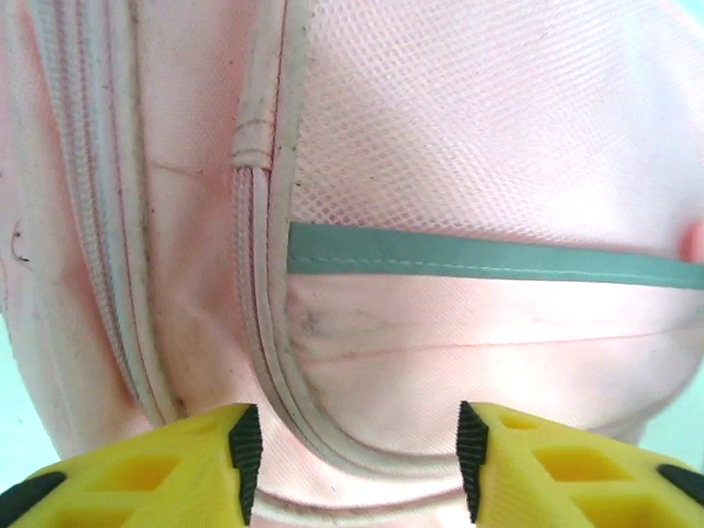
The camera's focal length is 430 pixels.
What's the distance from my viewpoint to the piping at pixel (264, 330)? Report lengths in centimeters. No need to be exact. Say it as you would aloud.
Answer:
nine centimetres
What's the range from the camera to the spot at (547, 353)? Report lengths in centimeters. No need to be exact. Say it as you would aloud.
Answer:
thirteen centimetres
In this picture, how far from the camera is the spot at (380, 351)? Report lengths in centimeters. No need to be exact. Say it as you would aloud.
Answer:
ten centimetres
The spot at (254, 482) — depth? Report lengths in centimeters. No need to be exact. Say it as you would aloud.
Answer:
nine centimetres
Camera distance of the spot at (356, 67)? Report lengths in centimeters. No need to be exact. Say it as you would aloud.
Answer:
eight centimetres
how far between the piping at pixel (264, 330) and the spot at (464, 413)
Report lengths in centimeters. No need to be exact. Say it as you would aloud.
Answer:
four centimetres
